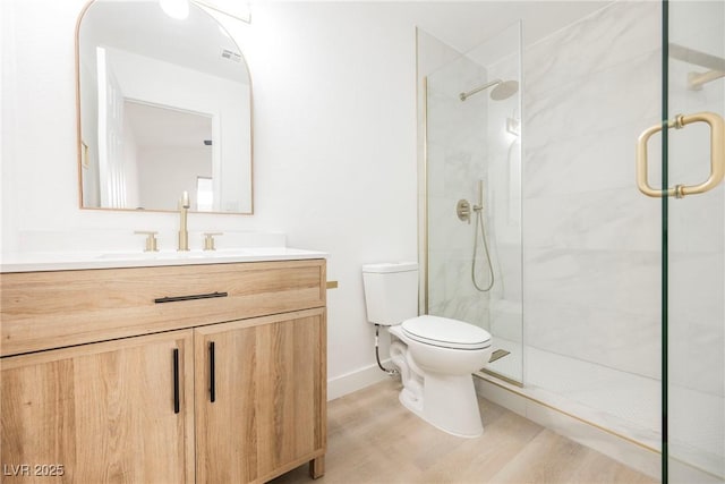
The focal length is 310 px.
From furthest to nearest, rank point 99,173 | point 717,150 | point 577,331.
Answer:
1. point 577,331
2. point 99,173
3. point 717,150

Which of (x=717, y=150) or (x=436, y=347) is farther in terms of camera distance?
(x=436, y=347)

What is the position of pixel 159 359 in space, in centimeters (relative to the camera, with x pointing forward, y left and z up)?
(88, 57, -33)

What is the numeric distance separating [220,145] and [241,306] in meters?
0.81

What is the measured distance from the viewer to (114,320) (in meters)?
0.82

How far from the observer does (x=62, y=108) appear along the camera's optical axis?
113cm

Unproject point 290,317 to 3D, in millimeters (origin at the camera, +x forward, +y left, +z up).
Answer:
(1120, 256, -271)

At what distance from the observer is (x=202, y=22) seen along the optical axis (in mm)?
1373

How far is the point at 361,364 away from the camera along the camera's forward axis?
193 centimetres

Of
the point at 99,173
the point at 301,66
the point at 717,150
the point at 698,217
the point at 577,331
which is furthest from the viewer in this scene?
the point at 577,331

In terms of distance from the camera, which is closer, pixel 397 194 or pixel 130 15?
pixel 130 15

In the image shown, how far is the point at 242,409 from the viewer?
1.01 metres

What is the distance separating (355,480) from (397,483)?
0.16 m

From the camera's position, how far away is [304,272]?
1.16m

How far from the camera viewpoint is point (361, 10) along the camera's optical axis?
6.12 feet

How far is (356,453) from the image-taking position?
4.46ft

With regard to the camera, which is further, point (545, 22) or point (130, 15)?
point (545, 22)

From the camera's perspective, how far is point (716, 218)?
0.89 meters

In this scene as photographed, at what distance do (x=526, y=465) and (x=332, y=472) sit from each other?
0.78 metres

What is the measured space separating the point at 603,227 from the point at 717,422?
1.30 meters

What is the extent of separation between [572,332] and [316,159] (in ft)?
6.40

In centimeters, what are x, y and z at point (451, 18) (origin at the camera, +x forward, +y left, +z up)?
(203, -57, 144)

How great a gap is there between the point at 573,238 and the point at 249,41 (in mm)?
2194
